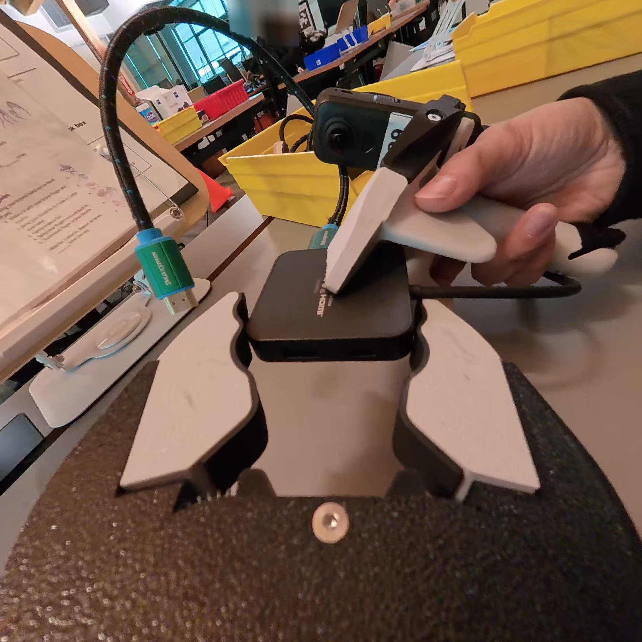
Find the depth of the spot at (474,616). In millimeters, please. 39 millimeters
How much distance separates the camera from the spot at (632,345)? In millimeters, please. 158 millimeters
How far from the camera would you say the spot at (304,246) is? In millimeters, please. 385 millimeters
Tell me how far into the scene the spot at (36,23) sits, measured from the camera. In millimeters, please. 5077 millimeters
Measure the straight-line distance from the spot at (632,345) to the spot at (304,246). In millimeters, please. 319 millimeters
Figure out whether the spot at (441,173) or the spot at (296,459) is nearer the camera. The spot at (441,173)
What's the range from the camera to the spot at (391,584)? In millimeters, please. 42 millimeters
